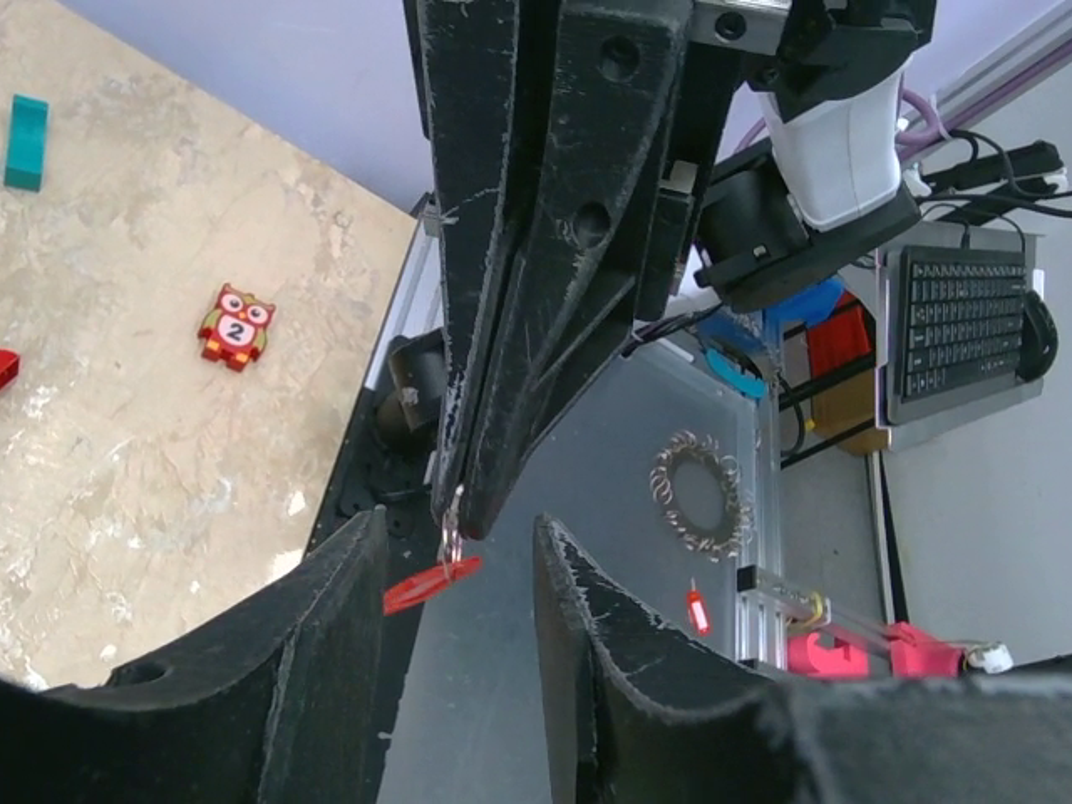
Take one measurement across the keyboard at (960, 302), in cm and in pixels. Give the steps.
Physical span ≈ 12.9 cm
Edges: (955, 389), (963, 250)
Span in pixels = √((963 − 955)² + (389 − 250)²) = 139 px
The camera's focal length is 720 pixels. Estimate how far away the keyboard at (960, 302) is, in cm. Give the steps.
Distance from the camera = focal length × physical span ÷ span in pixels = 720 × 12.9 ÷ 139 = 66.8 cm
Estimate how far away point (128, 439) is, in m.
0.555
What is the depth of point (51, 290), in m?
0.567
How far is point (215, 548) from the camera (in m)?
0.560
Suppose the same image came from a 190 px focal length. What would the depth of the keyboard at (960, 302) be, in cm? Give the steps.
Distance from the camera = focal length × physical span ÷ span in pixels = 190 × 12.9 ÷ 139 = 17.6 cm
